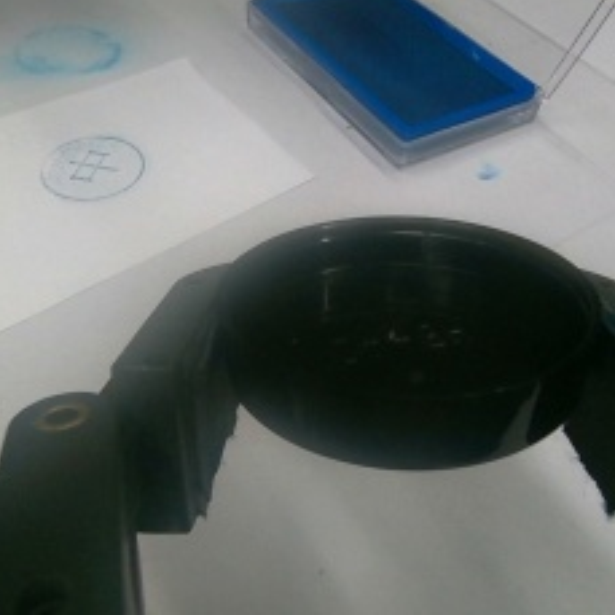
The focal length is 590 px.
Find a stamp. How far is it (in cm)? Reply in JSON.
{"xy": [95, 165], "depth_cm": 23.4}
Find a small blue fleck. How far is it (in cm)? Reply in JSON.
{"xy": [60, 49], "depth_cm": 28.2}
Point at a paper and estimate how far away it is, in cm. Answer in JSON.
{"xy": [12, 208], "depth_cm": 21.5}
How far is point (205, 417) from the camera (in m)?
0.079
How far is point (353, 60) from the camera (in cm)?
27.9
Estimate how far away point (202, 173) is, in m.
0.238
